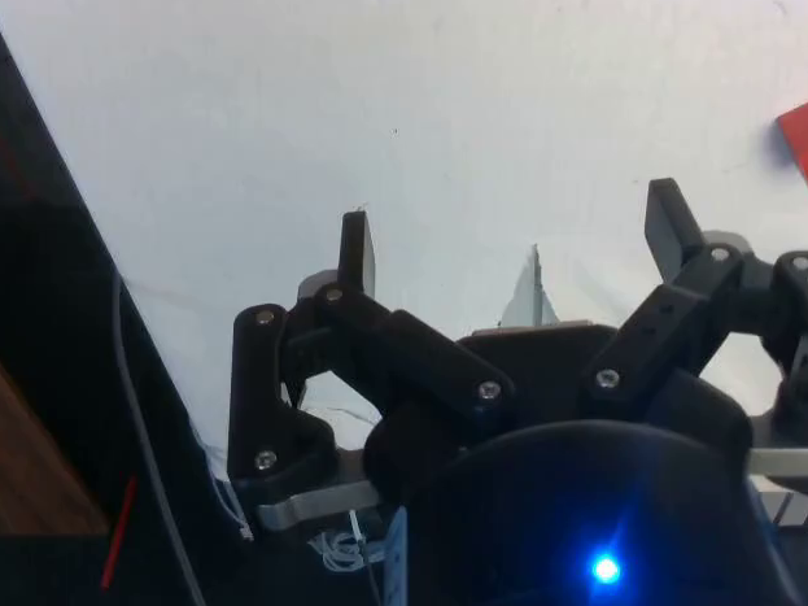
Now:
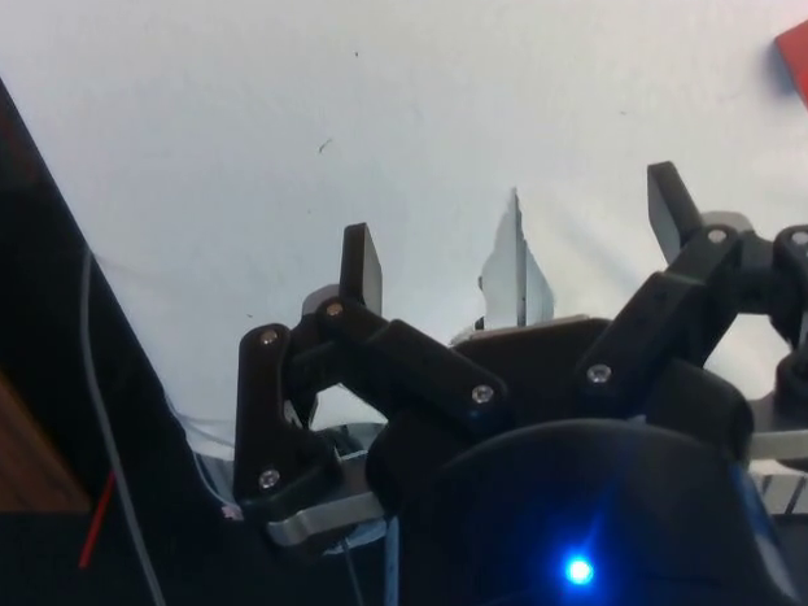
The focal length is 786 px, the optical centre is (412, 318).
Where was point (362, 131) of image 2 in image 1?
[396, 196]
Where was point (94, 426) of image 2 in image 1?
[109, 448]
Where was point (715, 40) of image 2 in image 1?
[723, 120]
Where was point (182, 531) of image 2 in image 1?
[200, 550]
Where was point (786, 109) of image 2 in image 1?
[786, 179]
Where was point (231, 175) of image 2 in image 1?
[270, 234]
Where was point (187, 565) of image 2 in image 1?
[206, 583]
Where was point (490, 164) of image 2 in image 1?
[513, 223]
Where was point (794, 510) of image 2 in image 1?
[781, 522]
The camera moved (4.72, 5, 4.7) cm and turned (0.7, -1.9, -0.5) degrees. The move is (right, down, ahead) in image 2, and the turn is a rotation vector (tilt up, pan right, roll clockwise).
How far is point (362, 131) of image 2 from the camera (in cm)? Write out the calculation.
In image 1: (396, 196)
Lens distortion: small
Without the rotation = (396, 196) rotated by (-0.7, 1.9, 0.5) degrees = (423, 206)
Parallax in y = 206 - 131 = 75 px
Pixels from centre = 206 - 318 = -112 px
Depth = (focal length × move down - pixels from centre × move ahead) / parallax = (786 × 5 - (-112) × 4.7) / 75 = (3930 - (-526.4)) / 75 = 4456.4 / 75 = 59.4 cm
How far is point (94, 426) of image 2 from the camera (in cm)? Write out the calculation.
In image 1: (109, 448)
Lens distortion: small
Without the rotation = (109, 448) rotated by (-0.7, 1.9, 0.5) degrees = (137, 454)
Parallax in x = 137 - 94 = 43 px
Pixels from centre = 137 - 412 = -275 px
Depth = (focal length × move right - pixels from centre × move ahead) / parallax = (786 × 4.72 - (-275) × 4.7) / 43 = (3709.92 - (-1292.5)) / 43 = 5002.42 / 43 = 116.3 cm
